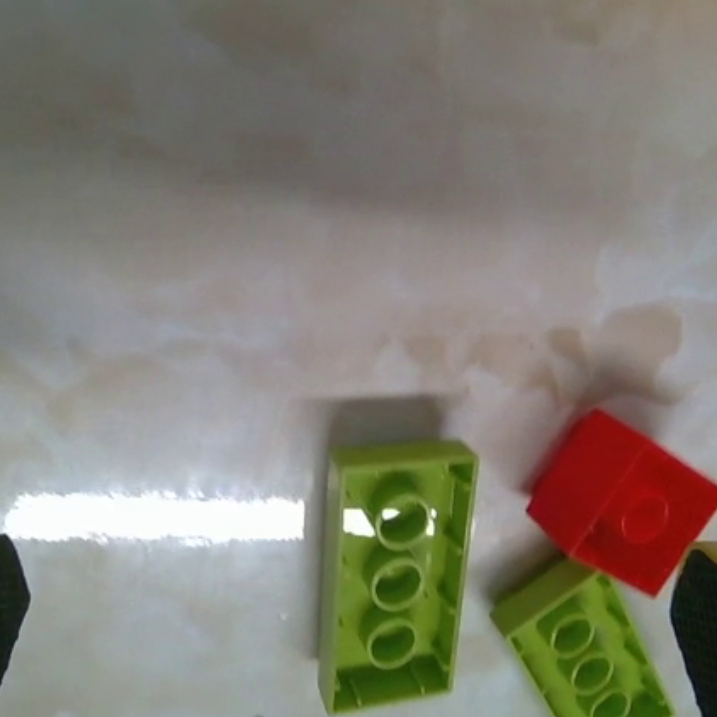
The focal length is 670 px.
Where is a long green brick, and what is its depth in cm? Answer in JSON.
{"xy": [395, 576], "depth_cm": 15.6}
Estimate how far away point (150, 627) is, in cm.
15.0
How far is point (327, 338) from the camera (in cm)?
14.4
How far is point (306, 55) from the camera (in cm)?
12.8
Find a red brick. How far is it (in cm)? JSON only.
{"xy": [627, 500], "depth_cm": 15.2}
